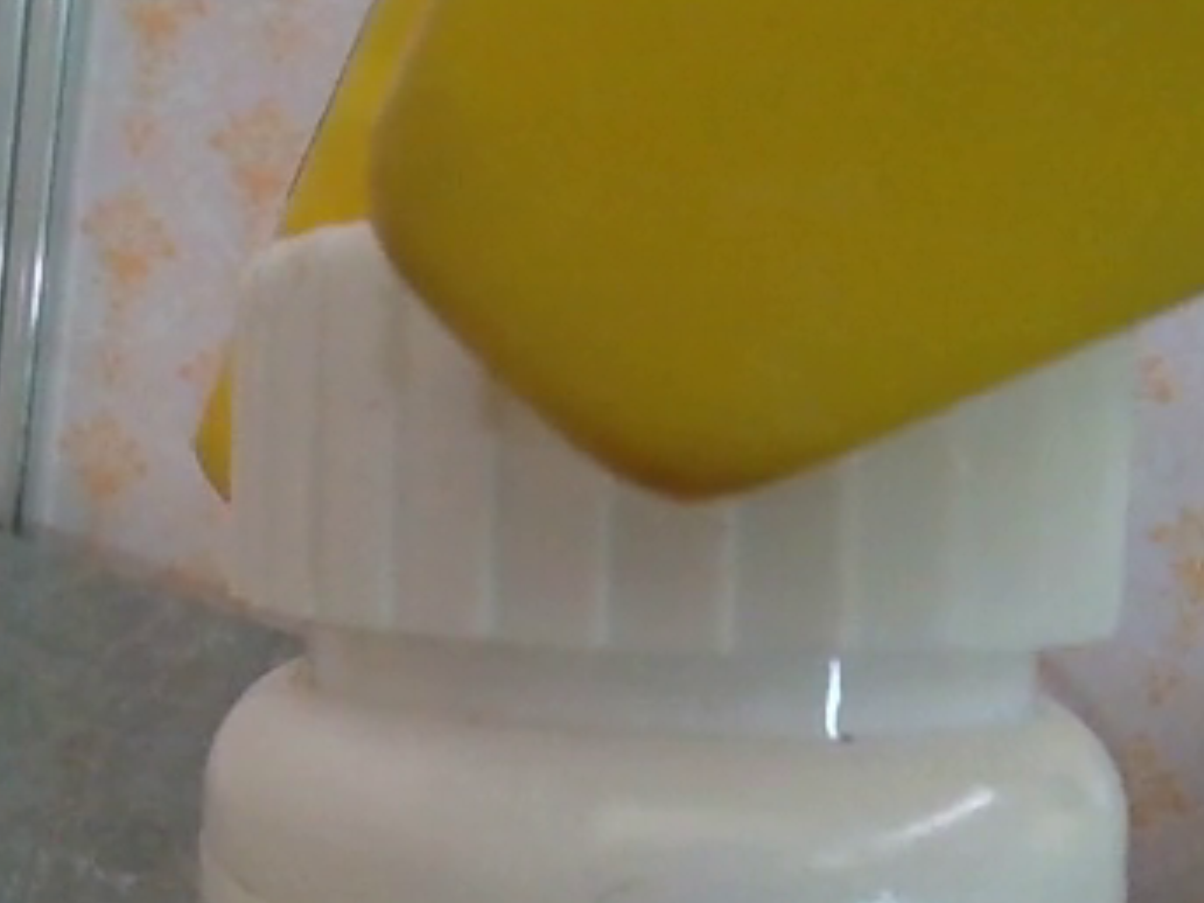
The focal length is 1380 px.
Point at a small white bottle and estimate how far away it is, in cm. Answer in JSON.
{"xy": [666, 876], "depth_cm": 5.1}
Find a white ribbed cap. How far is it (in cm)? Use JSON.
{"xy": [407, 502], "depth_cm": 5.4}
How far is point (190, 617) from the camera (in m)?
0.680
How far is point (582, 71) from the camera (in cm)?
3.8
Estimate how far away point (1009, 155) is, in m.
0.037
